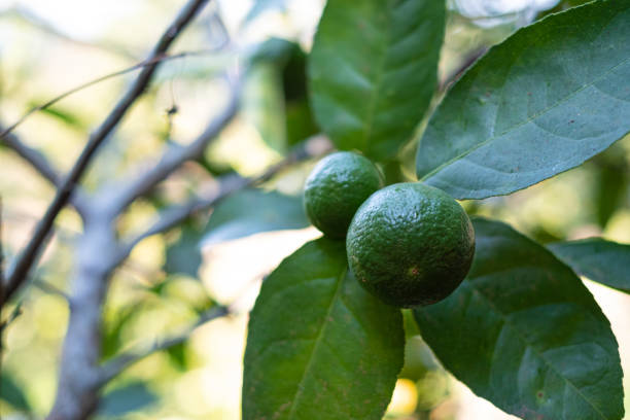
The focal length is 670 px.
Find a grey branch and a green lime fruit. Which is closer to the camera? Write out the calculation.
Grey branch: pixel (228, 190), depth ≈ 40.7 cm
Green lime fruit: pixel (410, 244), depth ≈ 20.6 cm
Depths: 20.6 < 40.7
Closer: green lime fruit
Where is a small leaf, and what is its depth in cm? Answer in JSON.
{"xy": [253, 215], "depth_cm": 30.7}
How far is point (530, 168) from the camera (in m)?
0.21
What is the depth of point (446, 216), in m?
0.21
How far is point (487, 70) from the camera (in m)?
0.22
